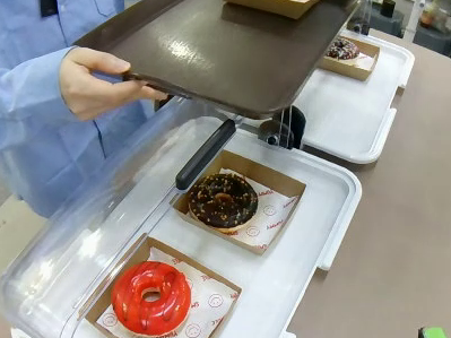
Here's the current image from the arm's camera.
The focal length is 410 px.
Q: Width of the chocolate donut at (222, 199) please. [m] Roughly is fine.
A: My estimate is 0.09 meters.
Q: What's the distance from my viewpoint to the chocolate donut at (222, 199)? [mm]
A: I'd estimate 544 millimeters.
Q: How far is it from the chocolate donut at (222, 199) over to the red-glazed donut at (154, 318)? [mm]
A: Approximately 191 millimeters.
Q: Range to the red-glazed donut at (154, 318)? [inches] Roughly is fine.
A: Roughly 17 inches from the viewpoint.
